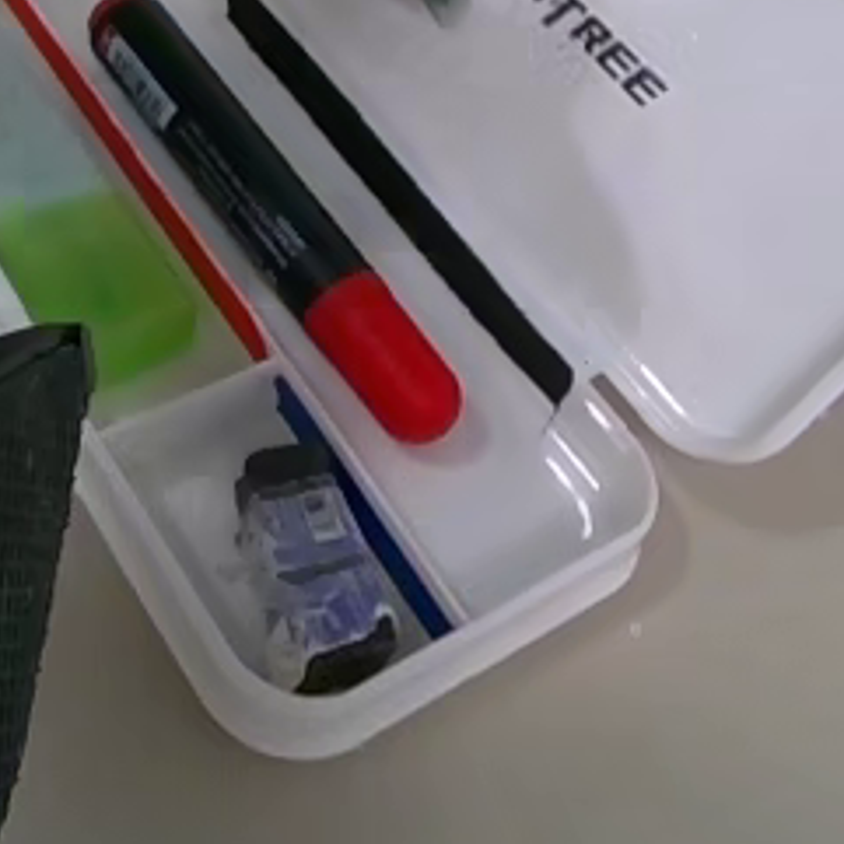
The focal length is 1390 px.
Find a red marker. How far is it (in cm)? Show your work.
Pixel: (313, 267)
Endpoints: (238, 245), (310, 189)
Span in pixels = √((310 - 238)² + (245 - 189)²) = 91 px
Physical span ≈ 1.8 cm
Distance = focal length × physical span / span in pixels = 1390 × 1.8 / 91 = 27.5 cm
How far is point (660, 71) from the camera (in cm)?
26.6
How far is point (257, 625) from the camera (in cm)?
22.9
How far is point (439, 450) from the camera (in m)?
0.261
